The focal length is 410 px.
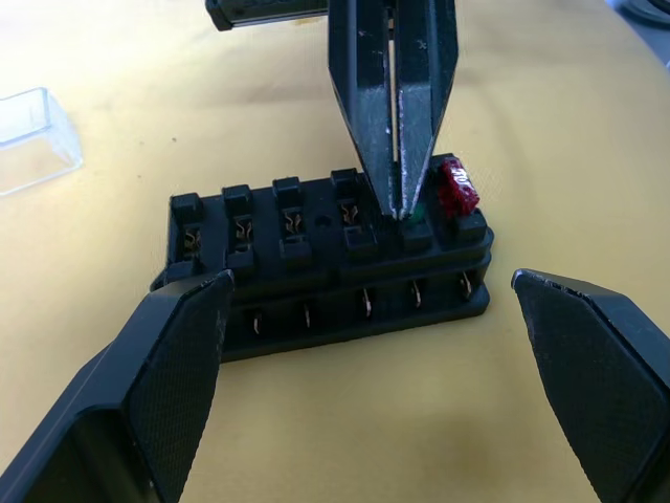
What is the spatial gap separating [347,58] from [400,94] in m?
0.02

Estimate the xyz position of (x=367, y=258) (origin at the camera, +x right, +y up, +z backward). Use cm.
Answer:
(1.0, -0.3, -10.7)

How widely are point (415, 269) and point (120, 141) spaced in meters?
0.15

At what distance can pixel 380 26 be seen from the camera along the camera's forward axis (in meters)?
0.10

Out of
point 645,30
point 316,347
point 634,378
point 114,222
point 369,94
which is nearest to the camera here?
point 634,378

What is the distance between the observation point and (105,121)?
0.20m

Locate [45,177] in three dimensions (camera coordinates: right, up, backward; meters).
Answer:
(-0.124, 0.031, -0.179)

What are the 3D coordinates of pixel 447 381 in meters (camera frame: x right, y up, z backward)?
(0.032, -0.036, -0.110)

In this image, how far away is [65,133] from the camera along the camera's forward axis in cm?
18.2

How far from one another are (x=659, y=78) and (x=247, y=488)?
0.746ft

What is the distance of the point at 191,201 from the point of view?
12.0 cm

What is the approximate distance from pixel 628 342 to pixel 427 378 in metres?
0.06

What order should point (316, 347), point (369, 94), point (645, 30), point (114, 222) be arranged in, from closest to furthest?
point (369, 94) < point (316, 347) < point (114, 222) < point (645, 30)

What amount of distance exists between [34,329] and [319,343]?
0.09 meters

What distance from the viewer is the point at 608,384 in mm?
66

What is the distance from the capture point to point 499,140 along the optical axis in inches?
6.41

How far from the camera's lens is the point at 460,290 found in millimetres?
119

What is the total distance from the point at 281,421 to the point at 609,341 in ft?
0.26

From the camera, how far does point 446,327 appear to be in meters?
0.12

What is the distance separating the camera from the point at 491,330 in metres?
0.12

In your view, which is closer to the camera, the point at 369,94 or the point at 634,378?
the point at 634,378

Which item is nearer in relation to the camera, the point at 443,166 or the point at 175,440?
the point at 175,440

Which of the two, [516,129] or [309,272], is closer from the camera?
[309,272]
